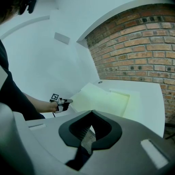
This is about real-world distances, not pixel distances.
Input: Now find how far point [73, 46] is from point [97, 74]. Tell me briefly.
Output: 54.5 centimetres or so.
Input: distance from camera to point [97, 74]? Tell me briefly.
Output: About 81.9 centimetres from the camera.
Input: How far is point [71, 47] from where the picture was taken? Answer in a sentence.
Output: It's about 60.4 centimetres away.
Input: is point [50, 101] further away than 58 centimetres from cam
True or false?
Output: False
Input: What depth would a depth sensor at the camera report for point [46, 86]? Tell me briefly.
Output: Around 59.6 centimetres.
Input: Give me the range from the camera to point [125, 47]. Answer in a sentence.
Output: The camera is 32.1 centimetres from point [125, 47].
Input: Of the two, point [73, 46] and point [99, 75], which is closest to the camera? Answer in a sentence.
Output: The closer one is point [73, 46].
